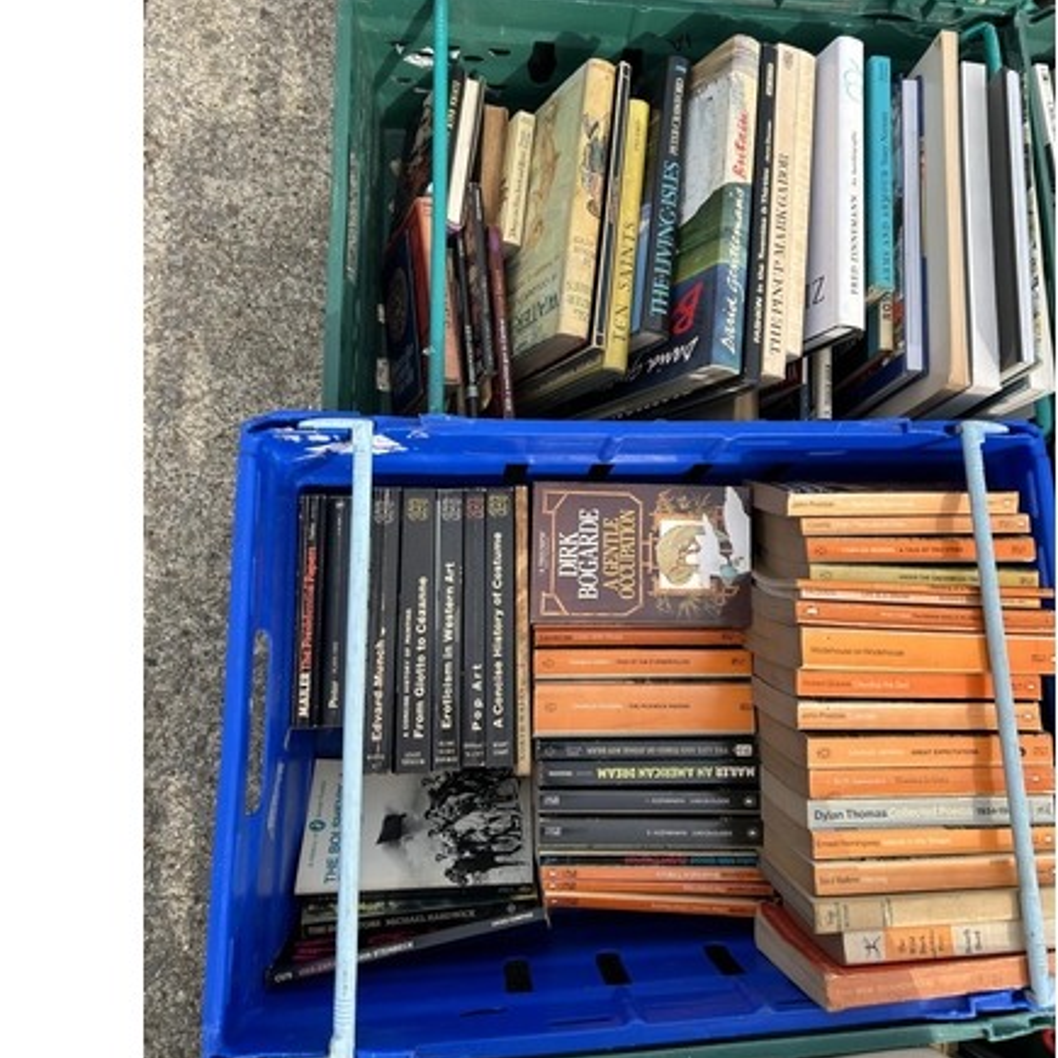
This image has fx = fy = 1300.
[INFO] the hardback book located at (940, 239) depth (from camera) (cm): 98
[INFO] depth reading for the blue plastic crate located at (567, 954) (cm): 97
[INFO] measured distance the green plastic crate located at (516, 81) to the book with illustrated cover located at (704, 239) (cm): 27
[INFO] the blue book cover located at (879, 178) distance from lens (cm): 100
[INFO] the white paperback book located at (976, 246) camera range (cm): 98
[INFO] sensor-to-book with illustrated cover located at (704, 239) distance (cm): 97
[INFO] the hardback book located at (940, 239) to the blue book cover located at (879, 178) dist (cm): 7
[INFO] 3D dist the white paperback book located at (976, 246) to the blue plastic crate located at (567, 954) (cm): 61
